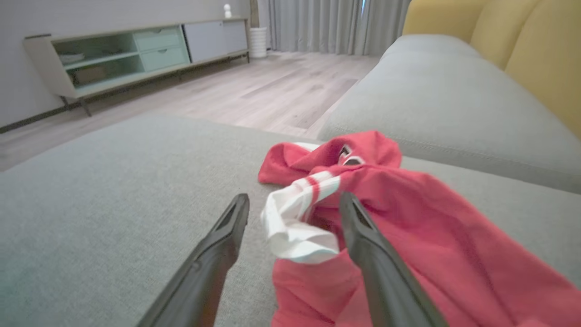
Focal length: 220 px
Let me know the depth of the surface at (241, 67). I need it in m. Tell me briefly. Depth: 2.64 metres.
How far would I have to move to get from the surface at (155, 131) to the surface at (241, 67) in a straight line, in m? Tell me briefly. 2.58 metres
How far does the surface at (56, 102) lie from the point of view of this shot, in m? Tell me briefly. Around 1.59 metres.
